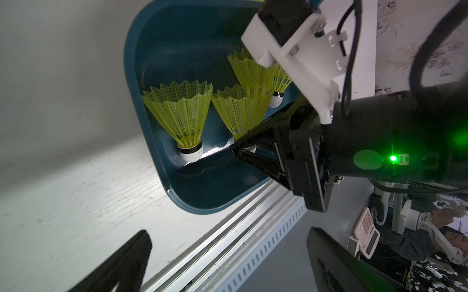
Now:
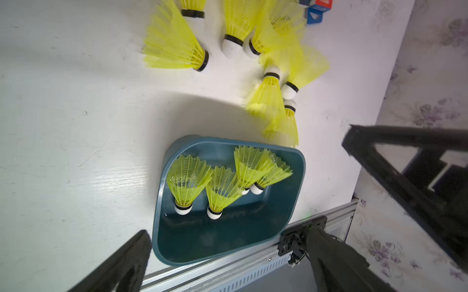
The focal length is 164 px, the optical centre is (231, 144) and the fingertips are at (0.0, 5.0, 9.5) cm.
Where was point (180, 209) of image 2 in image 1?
[189, 152]
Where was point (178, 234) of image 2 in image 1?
[202, 182]
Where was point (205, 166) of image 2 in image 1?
[199, 85]
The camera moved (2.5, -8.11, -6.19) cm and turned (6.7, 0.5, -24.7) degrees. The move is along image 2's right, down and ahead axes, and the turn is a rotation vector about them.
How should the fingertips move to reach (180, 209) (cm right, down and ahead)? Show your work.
Same point in image 1: (189, 152)
Lens distortion: small
With the camera's turn undone = (189, 152) rotated by (-6.7, -0.5, 24.7) degrees = (184, 152)
Disparity in y = 152 - 209 = -57 px
Pixels from centre = 152 - 144 = 8 px
Depth = (focal length * move down - pixels from centre * move ahead) / disparity = (164 * (-8.11) - 8 * (-6.19)) / (-57) = (-1330.04 - (-49.52)) / (-57) = -1280.52 / (-57) = 22.5 cm
Right of the camera: about -7.0 cm
Down from the camera: about 8.4 cm
From the fingertips = (right, down, depth) - fingertips = (-7.0, 8.4, 22.5) - (0.0, 5.0, 9.5) = (-7.0, 3.4, 13.0) cm
Between the fingers? no
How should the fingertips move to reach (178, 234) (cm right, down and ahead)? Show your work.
Same point in image 1: (202, 182)
Lens distortion: small, but non-square pixels can throw off triangulation
Estimated depth: about 24.6 cm
Right of the camera: about -7.9 cm
Down from the camera: about 12.7 cm
From the fingertips = (right, down, depth) - fingertips = (-7.9, 12.7, 24.6) - (0.0, 5.0, 9.5) = (-7.9, 7.7, 15.1) cm
Between the fingers? no
